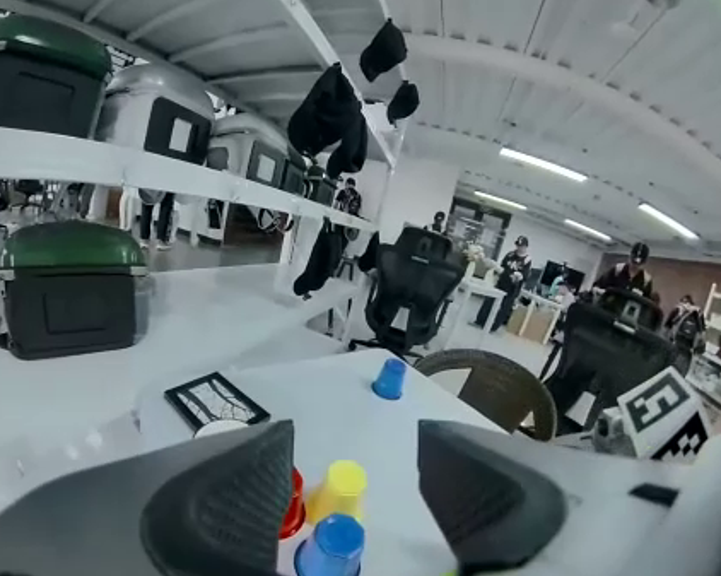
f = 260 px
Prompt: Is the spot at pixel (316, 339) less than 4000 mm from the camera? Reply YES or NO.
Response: YES

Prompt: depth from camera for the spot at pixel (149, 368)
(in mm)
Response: about 403 mm

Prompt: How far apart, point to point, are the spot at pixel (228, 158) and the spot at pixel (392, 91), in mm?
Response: about 1176 mm

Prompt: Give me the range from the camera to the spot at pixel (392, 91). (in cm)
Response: about 132.7 cm

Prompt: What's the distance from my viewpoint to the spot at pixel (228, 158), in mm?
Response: about 676 mm

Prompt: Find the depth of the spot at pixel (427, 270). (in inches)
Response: about 56.7 in

